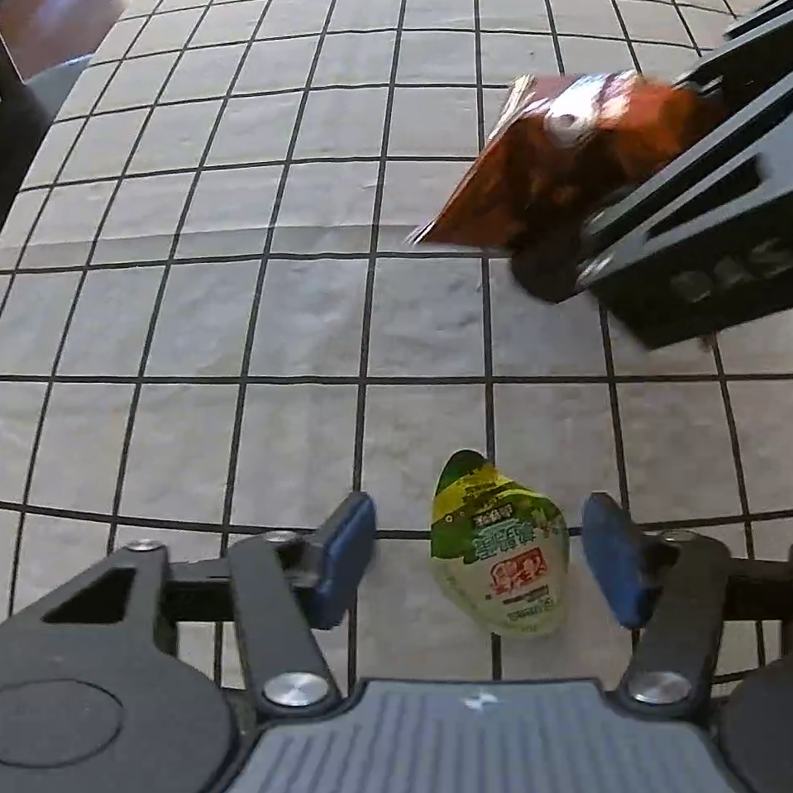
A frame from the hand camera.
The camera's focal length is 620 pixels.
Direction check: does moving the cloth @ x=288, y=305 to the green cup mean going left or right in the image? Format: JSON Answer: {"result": "right"}
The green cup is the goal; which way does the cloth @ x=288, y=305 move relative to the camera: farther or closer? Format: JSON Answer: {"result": "closer"}
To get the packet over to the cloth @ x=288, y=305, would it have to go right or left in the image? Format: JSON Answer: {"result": "left"}
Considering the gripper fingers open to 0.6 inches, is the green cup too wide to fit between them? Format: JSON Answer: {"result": true}
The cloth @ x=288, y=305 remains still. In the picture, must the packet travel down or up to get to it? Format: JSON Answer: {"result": "down"}
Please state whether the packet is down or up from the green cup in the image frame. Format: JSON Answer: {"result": "up"}
